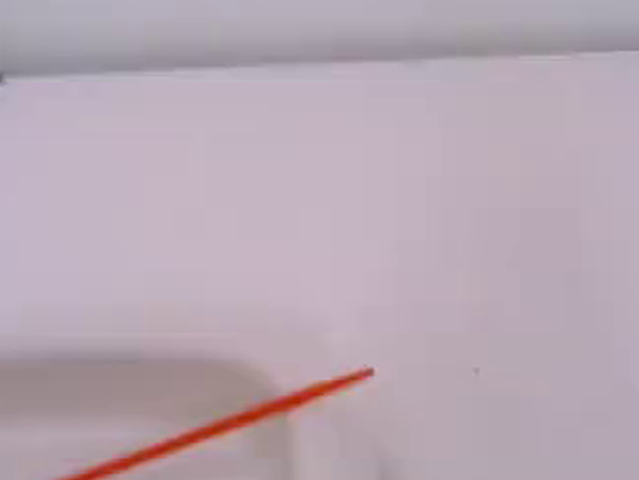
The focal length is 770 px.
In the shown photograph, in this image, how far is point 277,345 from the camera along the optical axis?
1.158 ft

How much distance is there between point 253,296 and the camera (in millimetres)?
376

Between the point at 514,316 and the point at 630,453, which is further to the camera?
the point at 514,316

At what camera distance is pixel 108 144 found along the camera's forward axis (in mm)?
469

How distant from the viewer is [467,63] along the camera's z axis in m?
0.522

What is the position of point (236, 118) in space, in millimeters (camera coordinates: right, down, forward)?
(-52, -75, 483)

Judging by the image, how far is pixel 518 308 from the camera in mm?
364

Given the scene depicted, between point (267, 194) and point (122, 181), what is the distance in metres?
0.085

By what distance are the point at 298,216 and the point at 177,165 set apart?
86 millimetres

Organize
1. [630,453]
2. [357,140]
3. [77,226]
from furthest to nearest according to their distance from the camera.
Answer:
[357,140]
[77,226]
[630,453]

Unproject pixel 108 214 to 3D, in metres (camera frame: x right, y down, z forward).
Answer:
(-0.115, -0.014, 0.423)

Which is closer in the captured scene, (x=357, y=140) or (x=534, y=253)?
(x=534, y=253)

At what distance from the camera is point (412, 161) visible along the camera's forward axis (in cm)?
44.6

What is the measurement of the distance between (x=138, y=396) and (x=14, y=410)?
0.053m

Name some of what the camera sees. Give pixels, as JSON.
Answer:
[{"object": "red cable tie", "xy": [108, 473]}]

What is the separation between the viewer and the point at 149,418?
12.78 inches

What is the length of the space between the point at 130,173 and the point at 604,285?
26.6cm

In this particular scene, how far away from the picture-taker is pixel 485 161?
444mm
